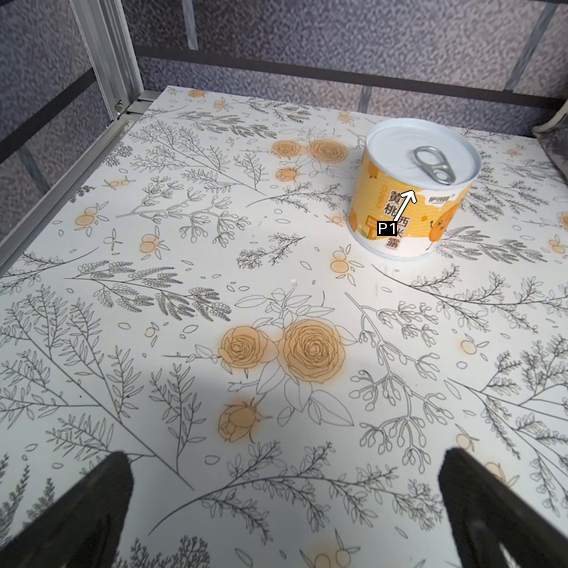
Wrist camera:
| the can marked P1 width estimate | 6.8 centimetres. |
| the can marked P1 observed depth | 19.6 centimetres. |
